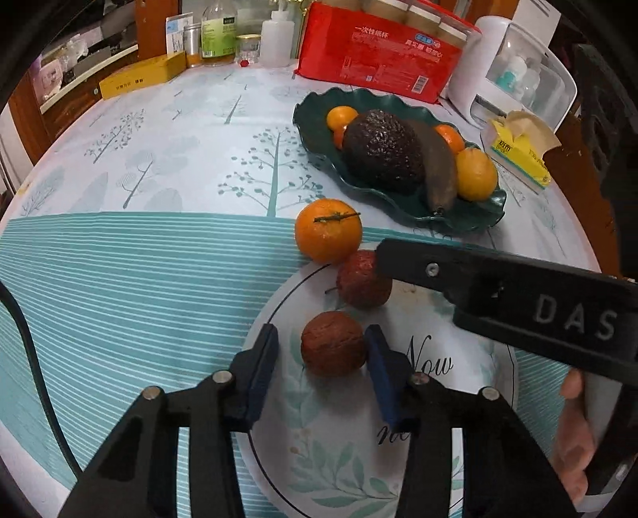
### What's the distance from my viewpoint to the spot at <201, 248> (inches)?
About 5.7 inches

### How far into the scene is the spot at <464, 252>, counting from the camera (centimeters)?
About 7.2 centimeters

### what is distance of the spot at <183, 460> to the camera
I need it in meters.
About 0.085 meters

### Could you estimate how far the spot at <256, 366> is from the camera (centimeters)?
About 8.5 centimeters

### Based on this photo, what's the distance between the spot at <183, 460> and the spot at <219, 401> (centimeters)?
About 7.4 centimeters

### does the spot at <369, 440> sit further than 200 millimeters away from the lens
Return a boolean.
False

